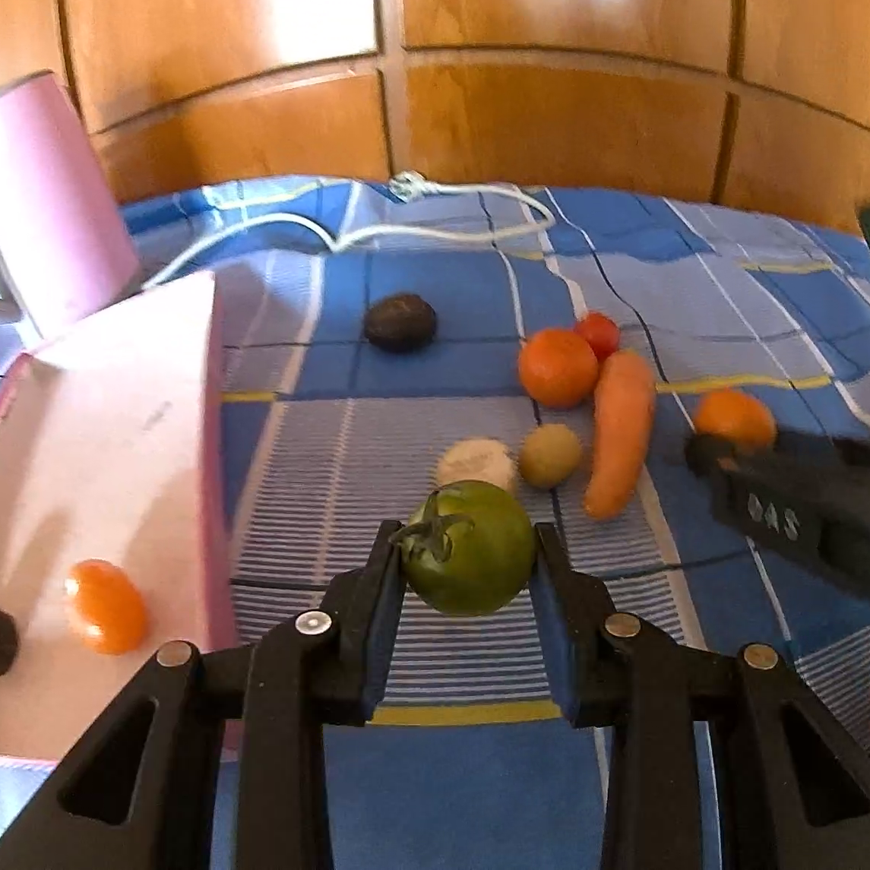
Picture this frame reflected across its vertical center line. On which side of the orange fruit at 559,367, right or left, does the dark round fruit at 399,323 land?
Right.

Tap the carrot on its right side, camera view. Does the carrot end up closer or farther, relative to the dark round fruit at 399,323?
Closer.

